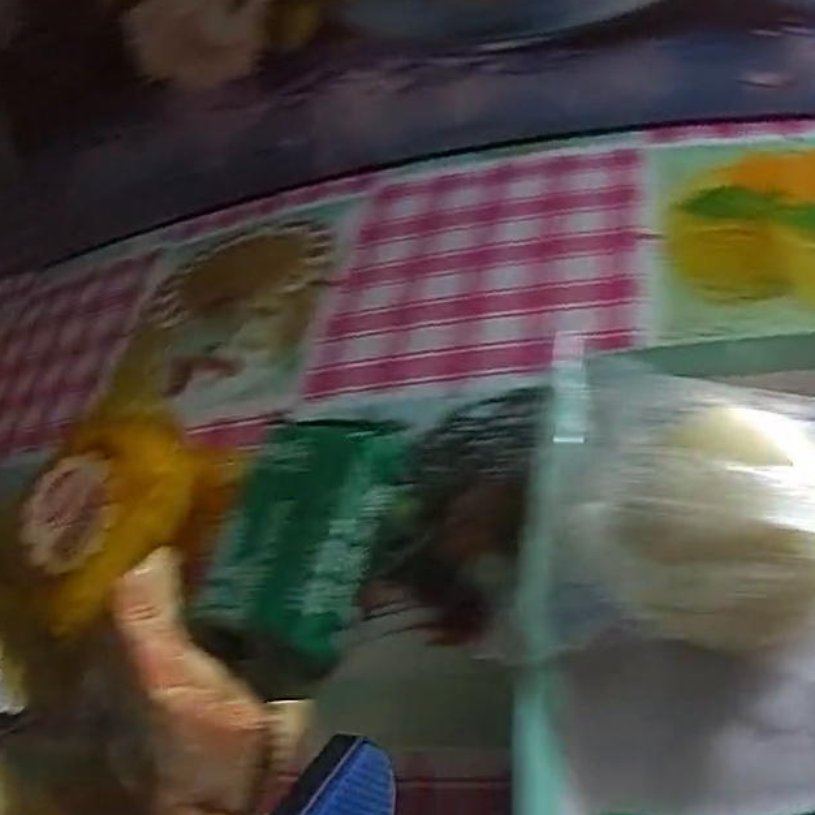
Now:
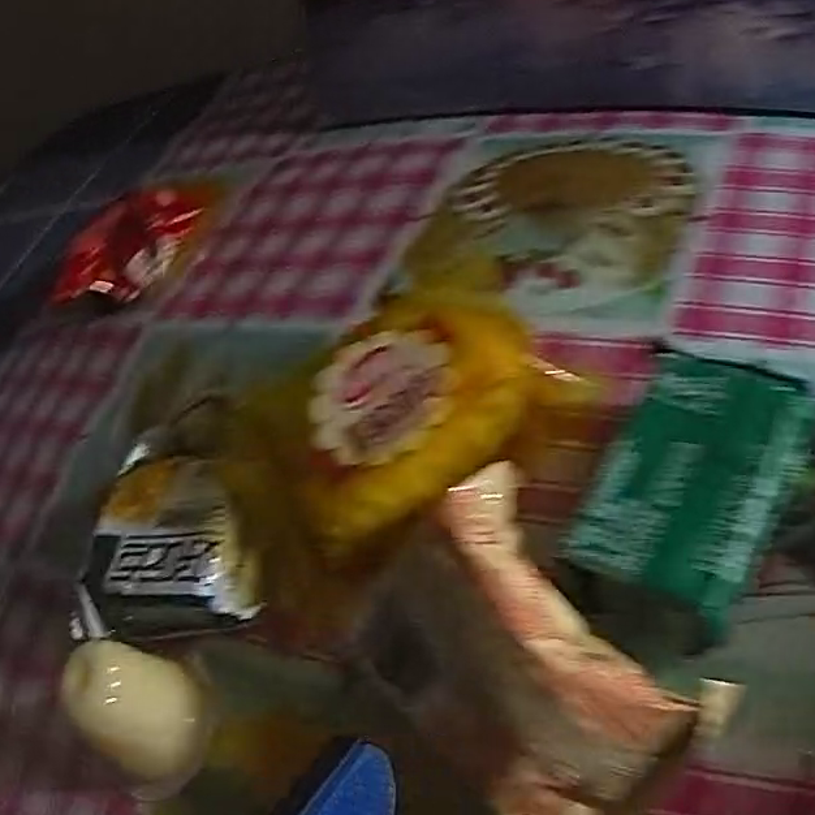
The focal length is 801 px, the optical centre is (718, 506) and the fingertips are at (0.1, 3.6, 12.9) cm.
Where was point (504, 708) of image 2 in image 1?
[147, 747]
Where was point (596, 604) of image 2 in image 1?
[243, 652]
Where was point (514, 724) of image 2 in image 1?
[153, 758]
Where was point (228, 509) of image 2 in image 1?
out of view
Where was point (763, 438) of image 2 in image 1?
[339, 483]
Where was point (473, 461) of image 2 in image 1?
[143, 550]
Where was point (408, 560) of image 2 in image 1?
[95, 643]
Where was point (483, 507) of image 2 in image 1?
[146, 588]
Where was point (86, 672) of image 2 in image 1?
out of view
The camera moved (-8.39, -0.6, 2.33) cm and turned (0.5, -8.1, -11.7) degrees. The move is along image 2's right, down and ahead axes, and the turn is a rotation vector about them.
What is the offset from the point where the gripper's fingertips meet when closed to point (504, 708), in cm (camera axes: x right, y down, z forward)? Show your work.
In image 1: (147, 747)
Lens distortion: too large to triangulate
Estimated depth ~ 14.7 cm
Right of the camera ~ -4.1 cm
Down from the camera ~ 3.9 cm
From the fingertips = (right, down, depth) - fingertips = (-4.1, 3.9, 14.7) - (0.1, 3.6, 12.9) = (-4.2, 0.3, 1.8) cm
Between the fingers? no
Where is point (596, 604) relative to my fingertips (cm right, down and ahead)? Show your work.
In image 1: (243, 652)
Lens distortion: too large to triangulate
Estimated depth ~ 18.7 cm
Right of the camera = (x - centre x) * depth / focal length = (596 - 718) * 18.7 / 801 = -2.8 cm
Down from the camera = (y - centre y) * depth / focal length = (604 - 506) * 18.7 / 801 = 2.3 cm
From the fingertips = (right, down, depth) - fingertips = (-2.8, 2.3, 18.7) - (0.1, 3.6, 12.9) = (-2.9, -1.3, 5.8) cm
Between the fingers? no
